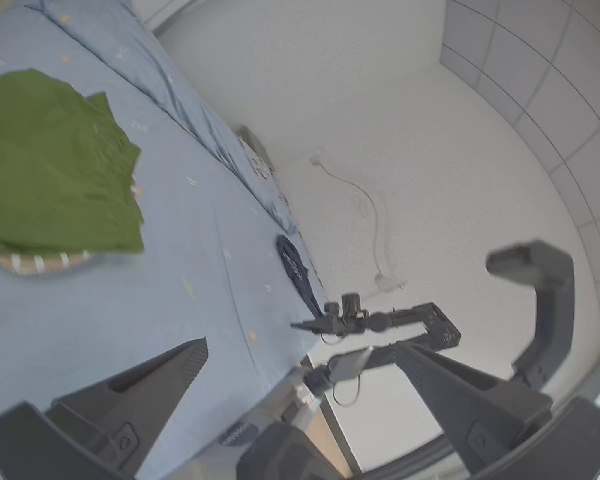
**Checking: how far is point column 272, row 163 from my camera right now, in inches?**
approximately 79.3 in

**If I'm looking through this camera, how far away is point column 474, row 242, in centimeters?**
approximately 127.3 cm

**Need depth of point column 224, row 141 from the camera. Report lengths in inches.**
approximately 32.0 in

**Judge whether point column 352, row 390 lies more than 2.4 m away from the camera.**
no

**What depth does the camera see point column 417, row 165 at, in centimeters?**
approximately 152.9 cm

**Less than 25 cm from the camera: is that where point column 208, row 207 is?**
no

